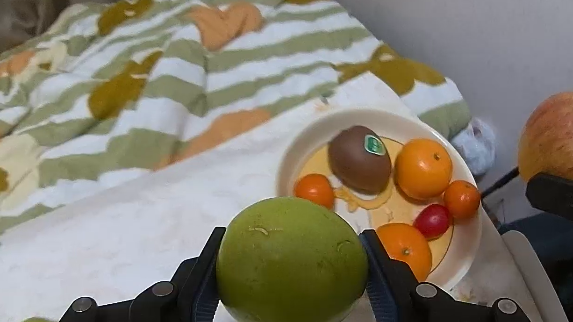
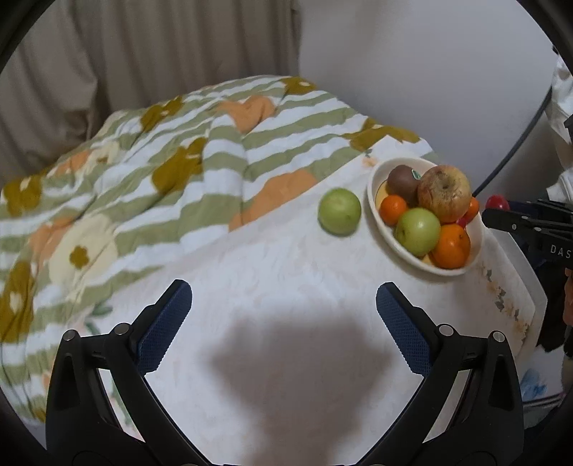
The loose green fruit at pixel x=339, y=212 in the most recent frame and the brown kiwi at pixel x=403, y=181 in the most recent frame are 0.11 m apart.
